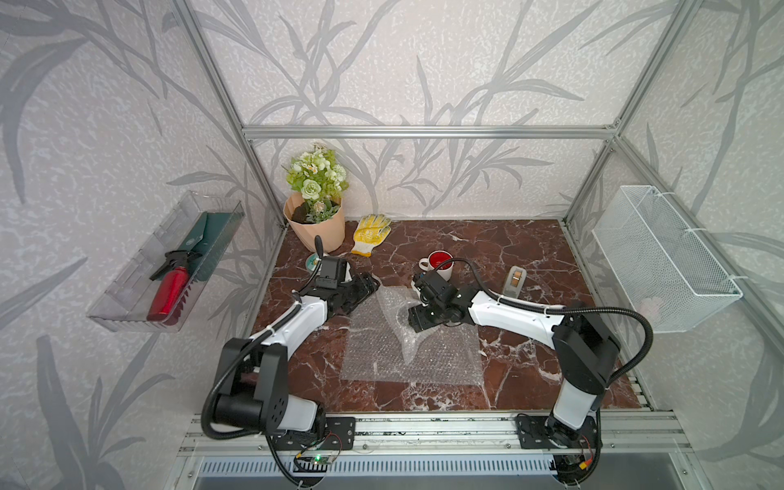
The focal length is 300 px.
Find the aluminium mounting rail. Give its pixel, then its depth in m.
(363, 434), 0.758 m
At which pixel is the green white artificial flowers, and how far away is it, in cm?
(317, 174), 96.1 cm
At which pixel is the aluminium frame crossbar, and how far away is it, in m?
(250, 132), 0.951 m
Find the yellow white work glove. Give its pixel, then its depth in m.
(371, 230), 1.186 m
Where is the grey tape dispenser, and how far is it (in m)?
(515, 278), 0.995 m
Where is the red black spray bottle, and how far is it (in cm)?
(172, 280), 61.7 cm
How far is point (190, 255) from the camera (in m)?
0.67
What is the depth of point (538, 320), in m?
0.51
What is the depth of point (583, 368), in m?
0.46
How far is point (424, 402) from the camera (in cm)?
80.2
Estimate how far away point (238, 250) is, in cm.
98.2
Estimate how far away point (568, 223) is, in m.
1.25
